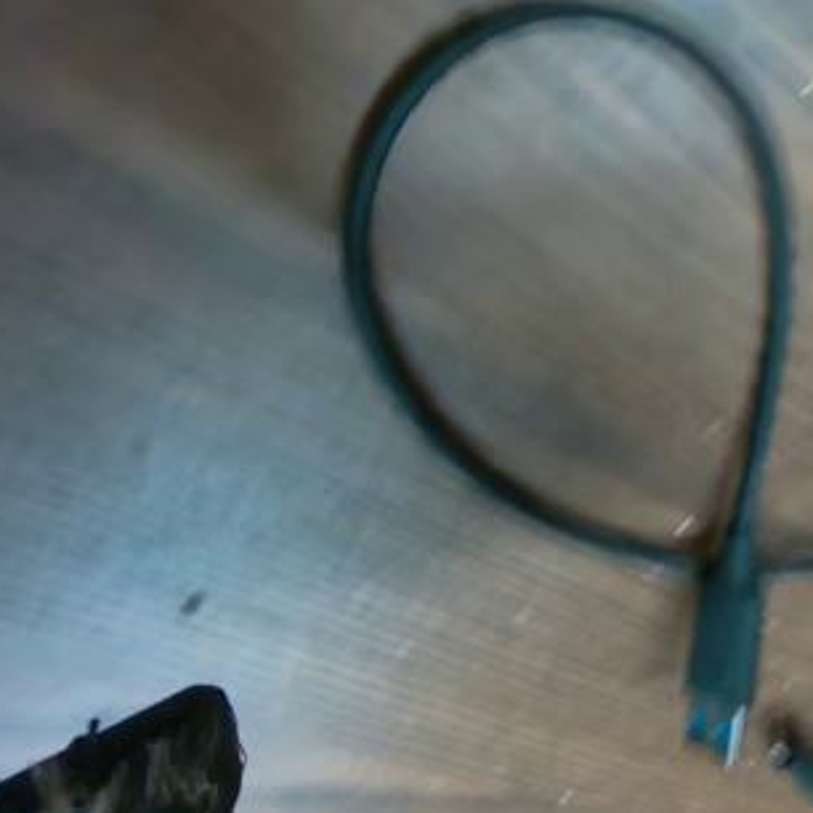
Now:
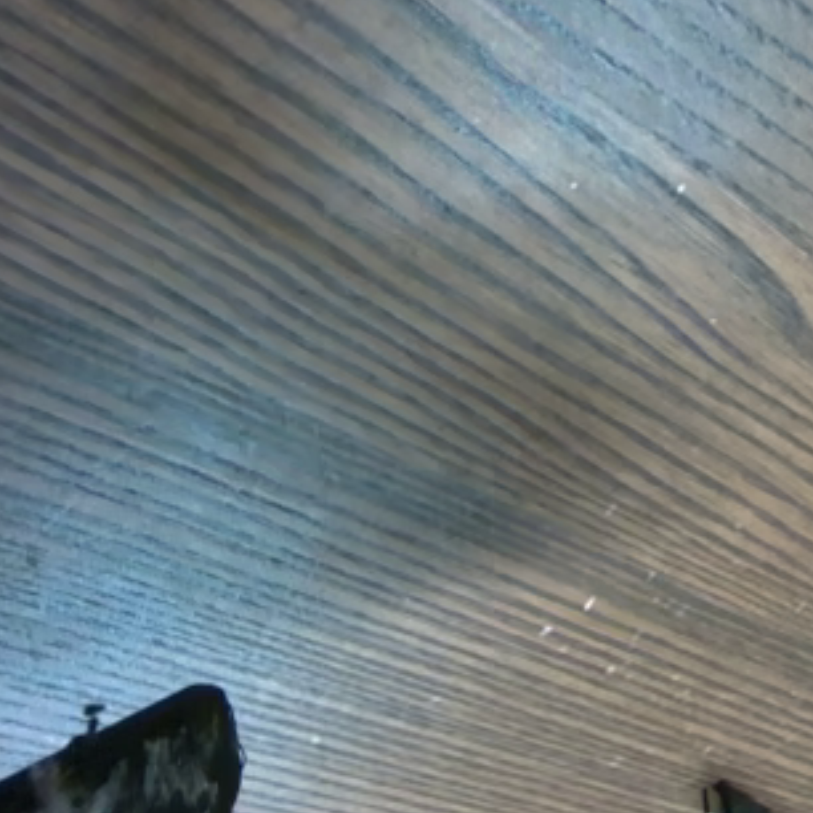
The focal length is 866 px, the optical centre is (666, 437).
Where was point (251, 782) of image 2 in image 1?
[341, 685]
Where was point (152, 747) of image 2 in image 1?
on the gripper
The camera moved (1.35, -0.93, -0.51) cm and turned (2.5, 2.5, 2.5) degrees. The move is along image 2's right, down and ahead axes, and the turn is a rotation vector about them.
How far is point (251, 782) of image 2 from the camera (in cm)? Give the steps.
Same point in image 1: (341, 685)
Lens distortion: small
Without the rotation = (341, 685) rotated by (-2.5, -2.5, -2.5) degrees = (305, 747)
Disparity in x = 305 - 251 = 54 px
Pixels from centre = 305 - 666 = -361 px
Depth = (focal length * move right - pixels from centre * move ahead) / disparity = (866 * 1.35 - (-361) * (-0.51)) / 54 = (1169.1 - 184.11) / 54 = 984.99 / 54 = 18.2 cm
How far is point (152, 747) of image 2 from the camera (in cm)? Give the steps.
Same point in image 1: it moves with the camera, so can't triangulate
Depth: about 7.9 cm
